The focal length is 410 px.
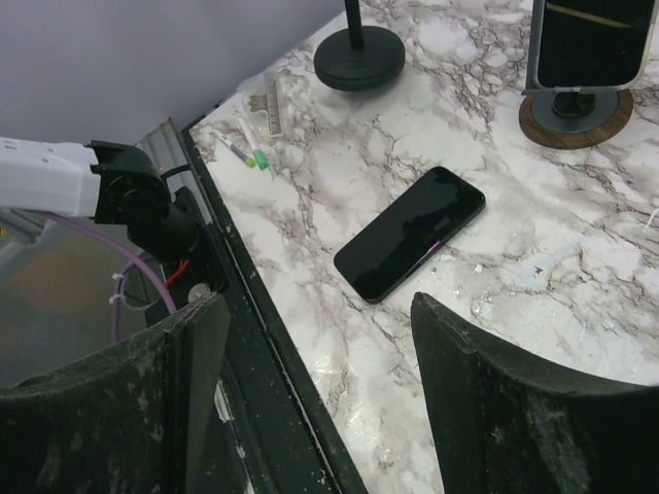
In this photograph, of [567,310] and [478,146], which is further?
[478,146]

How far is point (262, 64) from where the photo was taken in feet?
2.265

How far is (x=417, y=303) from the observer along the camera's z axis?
13.9cm

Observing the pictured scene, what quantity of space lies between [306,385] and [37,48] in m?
0.577

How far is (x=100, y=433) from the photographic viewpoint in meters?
0.068

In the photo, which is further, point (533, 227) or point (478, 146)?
point (478, 146)

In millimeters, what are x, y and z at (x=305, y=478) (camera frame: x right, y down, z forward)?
(-22, 184, 323)

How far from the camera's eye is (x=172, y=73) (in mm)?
640

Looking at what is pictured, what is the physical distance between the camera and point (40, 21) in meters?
0.527

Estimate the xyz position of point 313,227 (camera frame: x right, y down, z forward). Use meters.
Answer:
(-0.021, -0.024, 0.445)

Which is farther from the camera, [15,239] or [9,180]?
[15,239]

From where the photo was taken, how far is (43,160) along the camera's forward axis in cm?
35.5

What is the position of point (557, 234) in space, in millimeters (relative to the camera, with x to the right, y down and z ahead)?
(188, -13, 334)

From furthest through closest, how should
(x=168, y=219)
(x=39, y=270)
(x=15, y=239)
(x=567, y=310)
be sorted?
(x=15, y=239)
(x=39, y=270)
(x=168, y=219)
(x=567, y=310)

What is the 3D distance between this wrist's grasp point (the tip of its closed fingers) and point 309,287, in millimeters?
261

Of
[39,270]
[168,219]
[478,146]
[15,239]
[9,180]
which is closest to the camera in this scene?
[9,180]

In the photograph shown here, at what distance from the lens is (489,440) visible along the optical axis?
75mm

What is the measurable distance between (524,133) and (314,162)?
0.234 m

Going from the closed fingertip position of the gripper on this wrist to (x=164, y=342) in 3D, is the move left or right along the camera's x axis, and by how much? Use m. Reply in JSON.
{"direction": "left", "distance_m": 0.034}

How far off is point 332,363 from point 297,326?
0.054 meters

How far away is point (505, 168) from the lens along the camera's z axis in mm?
384

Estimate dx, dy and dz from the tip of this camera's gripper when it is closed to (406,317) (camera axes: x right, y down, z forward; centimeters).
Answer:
(7.0, 3.9, 20.4)

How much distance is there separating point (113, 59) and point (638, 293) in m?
0.699

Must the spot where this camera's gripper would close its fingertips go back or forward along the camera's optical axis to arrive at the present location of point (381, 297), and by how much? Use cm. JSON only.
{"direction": "forward", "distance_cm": 21.7}

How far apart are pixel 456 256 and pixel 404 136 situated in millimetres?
167

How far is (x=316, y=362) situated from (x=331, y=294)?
0.066m

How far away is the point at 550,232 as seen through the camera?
13.28 inches
